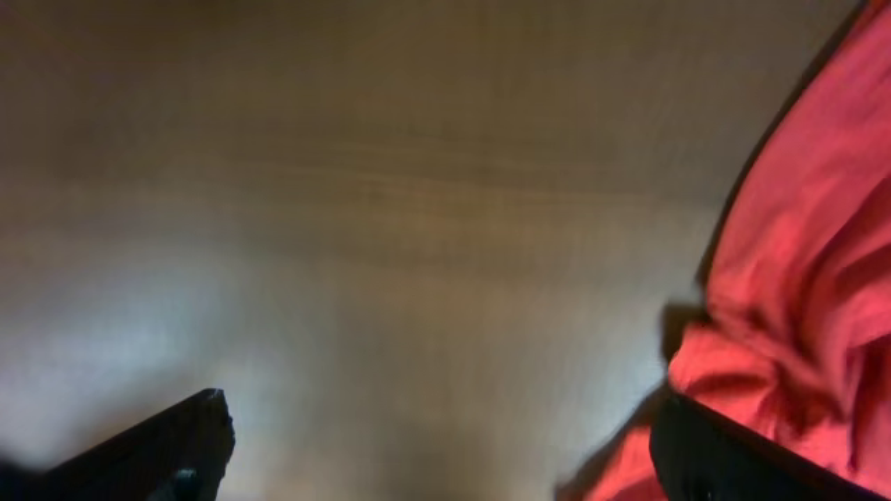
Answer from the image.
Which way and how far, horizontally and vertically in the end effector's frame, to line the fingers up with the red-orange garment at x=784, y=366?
21.1 centimeters to the right / 11.0 centimeters down
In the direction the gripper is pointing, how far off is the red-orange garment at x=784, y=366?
15.1 centimeters
